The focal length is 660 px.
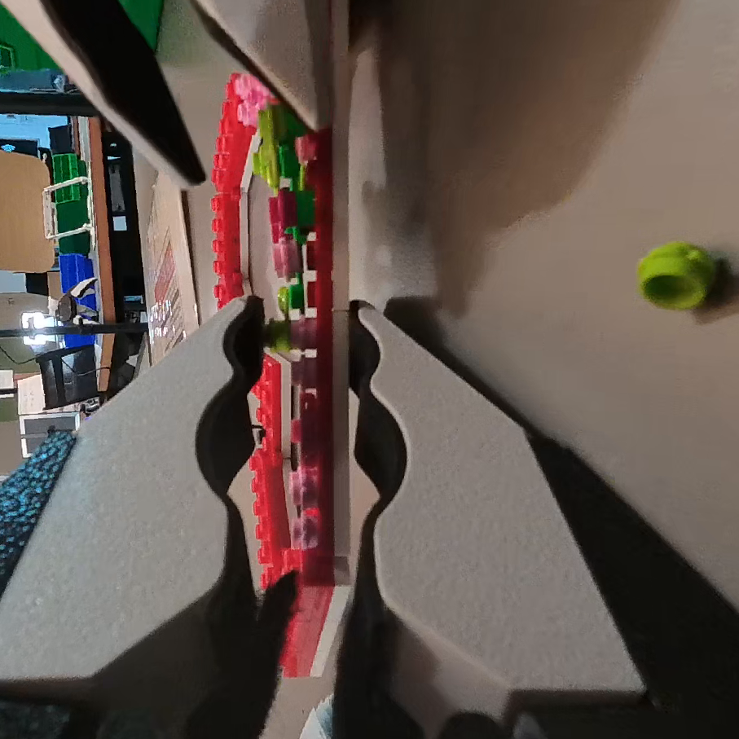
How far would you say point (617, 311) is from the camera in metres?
0.089

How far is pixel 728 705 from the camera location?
2.61 inches

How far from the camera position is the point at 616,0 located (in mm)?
86

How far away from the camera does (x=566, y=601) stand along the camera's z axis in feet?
0.244

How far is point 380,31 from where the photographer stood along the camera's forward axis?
14.3cm

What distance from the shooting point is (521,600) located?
0.074 m

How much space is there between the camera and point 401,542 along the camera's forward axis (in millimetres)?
79

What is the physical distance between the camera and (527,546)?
8.1 centimetres
